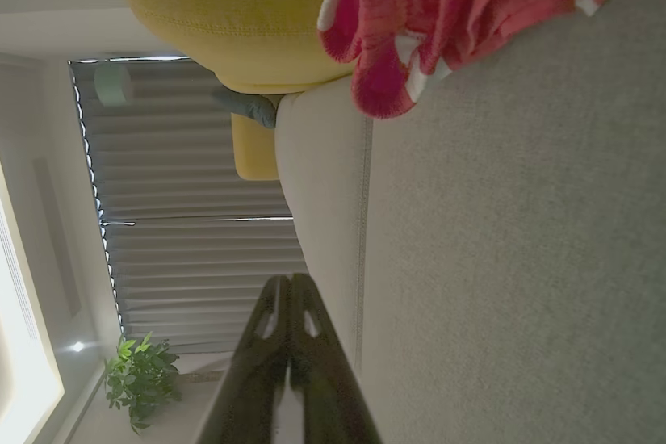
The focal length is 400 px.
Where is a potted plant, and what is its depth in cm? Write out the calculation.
Location: (140, 378)
Endpoints: (109, 403), (169, 352)
Apparent size = sqrt((169 - 109)^2 + (403 - 352)^2) = 79 px
Physical size: about 69.3 cm
Distance = focal length * physical size / apparent size = 400 * 69.3 / 79 = 350.9 cm
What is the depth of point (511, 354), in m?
0.18
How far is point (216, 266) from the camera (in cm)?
415.5
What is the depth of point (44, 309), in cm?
345.6
